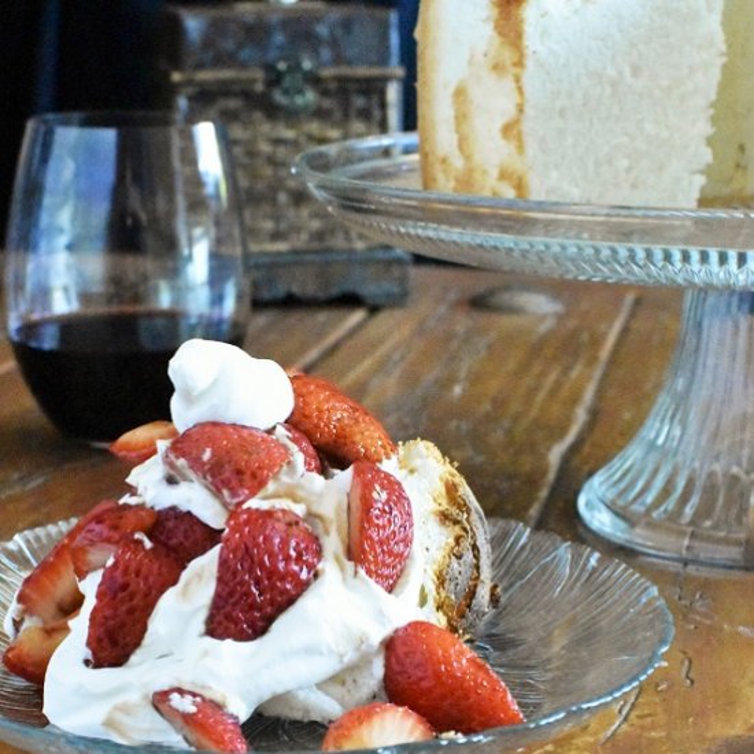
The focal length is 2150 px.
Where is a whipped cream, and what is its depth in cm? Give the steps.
Pixel: (226, 387)
Edge pixels: (167, 373), (292, 399)
Size in pixels = sqrt((292 - 167)^2 + (399 - 373)^2) = 128 px
Physical size: about 3.6 cm
Depth = focal length * physical size / size in pixels = 2150 * 3.6 / 128 = 60.5 cm
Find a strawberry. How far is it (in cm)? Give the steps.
Pixel: (261, 570)
Edge pixels: (225, 638), (289, 512)
Size in pixels = sqrt((289 - 225)^2 + (638 - 512)^2) = 141 px
Physical size: about 3.7 cm
Depth = focal length * physical size / size in pixels = 2150 * 3.7 / 141 = 56.4 cm
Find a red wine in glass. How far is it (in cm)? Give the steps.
Pixel: (104, 366)
Edge pixels: (28, 383), (241, 339)
Size in pixels = sqrt((241 - 28)^2 + (383 - 339)^2) = 217 px
Physical size: about 8.6 cm
Depth = focal length * physical size / size in pixels = 2150 * 8.6 / 217 = 85.2 cm
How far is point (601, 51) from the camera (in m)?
0.750
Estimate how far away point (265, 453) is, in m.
0.586
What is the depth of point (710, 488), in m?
0.784
